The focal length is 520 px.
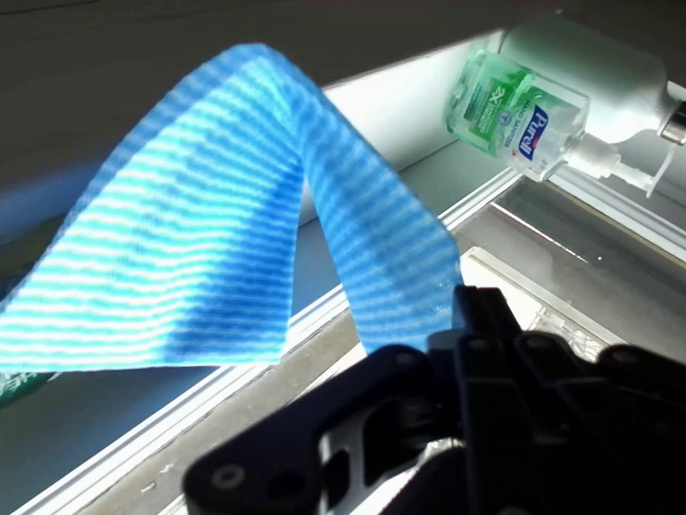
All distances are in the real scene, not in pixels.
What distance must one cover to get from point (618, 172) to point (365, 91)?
0.675 feet

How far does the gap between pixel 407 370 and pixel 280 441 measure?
0.033 metres

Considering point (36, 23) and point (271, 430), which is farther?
point (36, 23)

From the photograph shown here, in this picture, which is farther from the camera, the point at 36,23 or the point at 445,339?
the point at 36,23

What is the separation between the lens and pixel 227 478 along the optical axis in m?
0.085

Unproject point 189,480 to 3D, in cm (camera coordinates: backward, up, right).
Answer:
(-8.5, -3.5, -2.4)

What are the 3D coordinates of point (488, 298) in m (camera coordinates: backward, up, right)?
(-0.152, -0.012, 0.043)

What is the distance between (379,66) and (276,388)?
215mm

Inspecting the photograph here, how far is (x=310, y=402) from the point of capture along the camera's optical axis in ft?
0.342

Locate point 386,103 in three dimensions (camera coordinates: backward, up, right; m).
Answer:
(-0.368, 0.108, 0.031)

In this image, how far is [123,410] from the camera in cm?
25.3

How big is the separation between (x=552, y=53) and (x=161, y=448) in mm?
409

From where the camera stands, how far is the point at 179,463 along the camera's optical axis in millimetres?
278

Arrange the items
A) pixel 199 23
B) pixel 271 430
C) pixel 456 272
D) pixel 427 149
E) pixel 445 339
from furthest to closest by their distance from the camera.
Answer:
pixel 427 149, pixel 199 23, pixel 456 272, pixel 445 339, pixel 271 430

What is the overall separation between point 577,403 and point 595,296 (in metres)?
0.506

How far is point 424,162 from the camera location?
464 millimetres

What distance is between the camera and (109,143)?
0.239 metres

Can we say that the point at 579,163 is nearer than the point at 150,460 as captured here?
No

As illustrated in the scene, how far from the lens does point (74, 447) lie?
9.31 inches

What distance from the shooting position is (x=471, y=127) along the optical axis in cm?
43.3

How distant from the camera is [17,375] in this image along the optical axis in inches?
9.18

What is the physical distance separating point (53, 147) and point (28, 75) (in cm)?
9.5

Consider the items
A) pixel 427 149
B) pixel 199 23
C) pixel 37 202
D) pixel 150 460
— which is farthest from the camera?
pixel 427 149
